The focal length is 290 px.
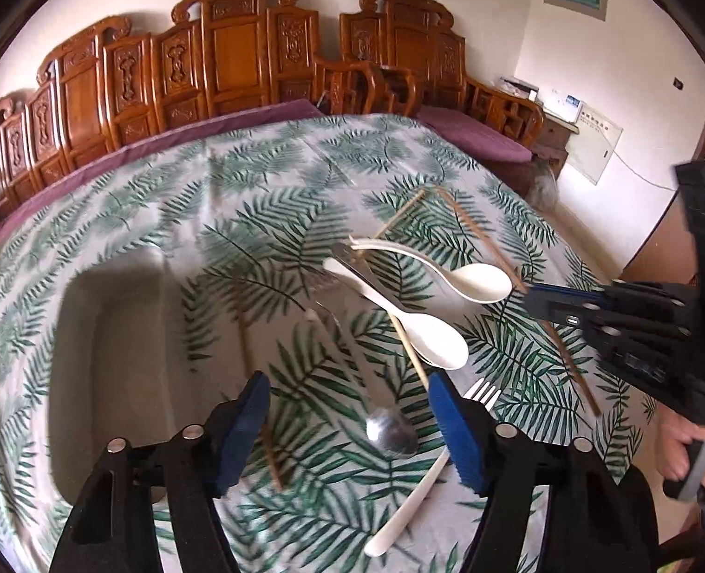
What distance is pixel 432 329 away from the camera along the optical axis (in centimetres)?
22.1

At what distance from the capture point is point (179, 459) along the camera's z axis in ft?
0.20

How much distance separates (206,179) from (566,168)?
6.152 ft

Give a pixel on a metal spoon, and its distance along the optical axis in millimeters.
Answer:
[388, 427], 175 millimeters

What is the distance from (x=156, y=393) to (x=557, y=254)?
0.51 metres

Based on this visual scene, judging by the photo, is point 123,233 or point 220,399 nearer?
point 220,399

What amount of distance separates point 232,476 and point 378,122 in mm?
687

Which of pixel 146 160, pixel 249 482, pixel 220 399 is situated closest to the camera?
pixel 249 482

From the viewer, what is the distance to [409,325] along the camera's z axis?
0.766ft

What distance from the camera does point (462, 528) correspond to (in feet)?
0.44

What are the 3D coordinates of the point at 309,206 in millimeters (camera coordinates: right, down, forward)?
(-52, -98, 340)

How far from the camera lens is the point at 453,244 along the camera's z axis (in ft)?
1.05

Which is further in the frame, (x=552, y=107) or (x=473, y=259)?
(x=552, y=107)

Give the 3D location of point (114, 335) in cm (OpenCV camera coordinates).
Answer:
(-22.7, 4.3, 19.9)

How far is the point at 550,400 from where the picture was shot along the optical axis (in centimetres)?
20.2

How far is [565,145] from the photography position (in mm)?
1192

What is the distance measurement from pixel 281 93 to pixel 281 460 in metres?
1.27

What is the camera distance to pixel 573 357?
0.23 m

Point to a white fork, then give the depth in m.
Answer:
[425, 478], 0.161 m
